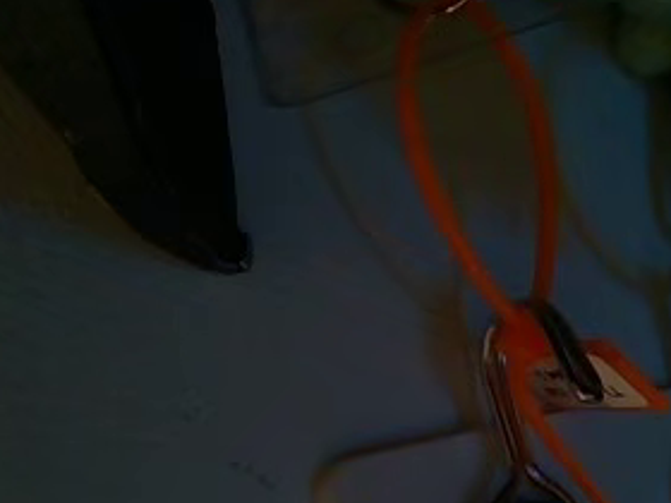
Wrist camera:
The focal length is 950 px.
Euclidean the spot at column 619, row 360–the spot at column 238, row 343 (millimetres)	47
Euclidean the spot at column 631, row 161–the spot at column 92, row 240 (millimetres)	85
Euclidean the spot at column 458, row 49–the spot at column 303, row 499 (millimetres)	65
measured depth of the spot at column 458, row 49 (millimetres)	134
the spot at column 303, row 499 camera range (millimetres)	111
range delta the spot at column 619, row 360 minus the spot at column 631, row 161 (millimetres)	-33
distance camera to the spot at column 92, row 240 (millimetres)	107
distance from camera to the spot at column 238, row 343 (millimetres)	112
